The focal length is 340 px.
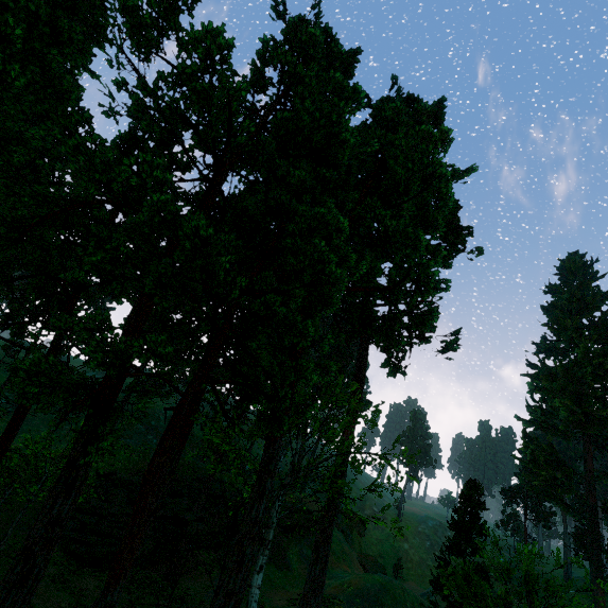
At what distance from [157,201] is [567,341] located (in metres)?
77.7

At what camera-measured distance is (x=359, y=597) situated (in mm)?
29174

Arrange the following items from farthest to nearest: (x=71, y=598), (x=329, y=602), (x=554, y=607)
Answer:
(x=329, y=602) → (x=71, y=598) → (x=554, y=607)

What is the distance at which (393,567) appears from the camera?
52.1m

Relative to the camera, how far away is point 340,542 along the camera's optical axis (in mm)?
41729

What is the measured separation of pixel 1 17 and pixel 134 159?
4.33 meters

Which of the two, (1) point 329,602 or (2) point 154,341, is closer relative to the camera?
(2) point 154,341

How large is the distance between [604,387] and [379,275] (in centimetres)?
6838

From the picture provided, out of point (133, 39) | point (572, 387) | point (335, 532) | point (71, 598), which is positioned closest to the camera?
point (133, 39)

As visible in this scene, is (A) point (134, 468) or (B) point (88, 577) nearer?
(B) point (88, 577)

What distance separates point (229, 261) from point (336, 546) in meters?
43.2

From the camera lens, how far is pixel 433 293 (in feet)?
74.3

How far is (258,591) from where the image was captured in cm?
1762

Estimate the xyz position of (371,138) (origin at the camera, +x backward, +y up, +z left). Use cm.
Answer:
(-2671, 1265, -516)

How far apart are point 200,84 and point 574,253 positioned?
86583mm

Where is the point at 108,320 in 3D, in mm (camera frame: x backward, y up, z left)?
(-9560, -496, 5614)

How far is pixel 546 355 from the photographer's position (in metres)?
70.1

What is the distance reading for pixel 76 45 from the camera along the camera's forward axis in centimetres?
1125

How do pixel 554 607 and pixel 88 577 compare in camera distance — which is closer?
pixel 554 607

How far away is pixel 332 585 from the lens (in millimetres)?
30982

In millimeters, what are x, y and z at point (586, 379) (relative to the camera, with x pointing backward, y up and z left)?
(-57082, -12522, -46475)

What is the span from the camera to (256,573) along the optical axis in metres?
18.0

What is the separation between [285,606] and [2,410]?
3029cm
